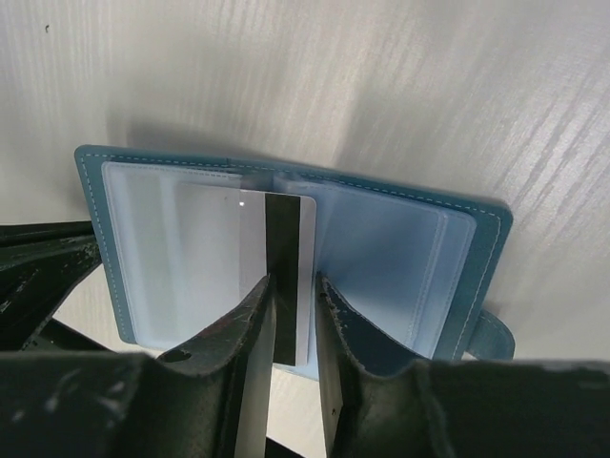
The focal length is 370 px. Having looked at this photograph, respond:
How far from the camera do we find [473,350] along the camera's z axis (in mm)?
143

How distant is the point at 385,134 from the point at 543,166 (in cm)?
4.8

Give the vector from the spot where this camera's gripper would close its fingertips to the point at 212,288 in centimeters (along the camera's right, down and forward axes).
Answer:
(-3.6, 0.4, 1.2)

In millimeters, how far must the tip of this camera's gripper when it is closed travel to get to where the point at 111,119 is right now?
105

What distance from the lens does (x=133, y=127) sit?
15.7 centimetres

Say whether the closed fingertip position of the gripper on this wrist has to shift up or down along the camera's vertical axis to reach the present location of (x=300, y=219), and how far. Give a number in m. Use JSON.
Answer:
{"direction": "up", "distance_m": 0.025}

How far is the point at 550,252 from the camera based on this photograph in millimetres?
121

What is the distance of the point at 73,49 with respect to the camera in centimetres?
15.0

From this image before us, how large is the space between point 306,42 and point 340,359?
9.7cm

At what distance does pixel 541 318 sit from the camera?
13.1cm

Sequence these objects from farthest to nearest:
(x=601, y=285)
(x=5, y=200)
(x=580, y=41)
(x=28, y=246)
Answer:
(x=5, y=200)
(x=28, y=246)
(x=601, y=285)
(x=580, y=41)

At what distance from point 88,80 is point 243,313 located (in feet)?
0.409

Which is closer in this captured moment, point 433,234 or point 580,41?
point 580,41

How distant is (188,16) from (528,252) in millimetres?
141

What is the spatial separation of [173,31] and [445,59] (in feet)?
0.308

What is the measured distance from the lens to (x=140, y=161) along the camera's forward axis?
0.464 ft

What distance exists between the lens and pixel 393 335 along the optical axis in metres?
0.150

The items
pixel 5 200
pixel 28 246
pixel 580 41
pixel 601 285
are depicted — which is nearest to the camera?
pixel 580 41

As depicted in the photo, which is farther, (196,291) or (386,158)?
(196,291)

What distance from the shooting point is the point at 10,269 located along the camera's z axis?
0.146 meters

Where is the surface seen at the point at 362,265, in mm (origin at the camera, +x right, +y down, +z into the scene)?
(22, 13, 141)

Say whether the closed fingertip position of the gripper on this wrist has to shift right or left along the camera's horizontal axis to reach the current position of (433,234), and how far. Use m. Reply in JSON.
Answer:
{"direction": "right", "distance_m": 0.048}

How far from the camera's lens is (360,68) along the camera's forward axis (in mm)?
117

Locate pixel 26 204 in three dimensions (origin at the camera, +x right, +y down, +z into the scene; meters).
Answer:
(-0.154, -0.015, 0.204)

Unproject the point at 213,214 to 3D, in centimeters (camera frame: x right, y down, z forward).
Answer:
(-3.5, -0.7, 14.4)

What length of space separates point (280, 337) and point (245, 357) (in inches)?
3.71

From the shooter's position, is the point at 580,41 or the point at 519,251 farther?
the point at 519,251
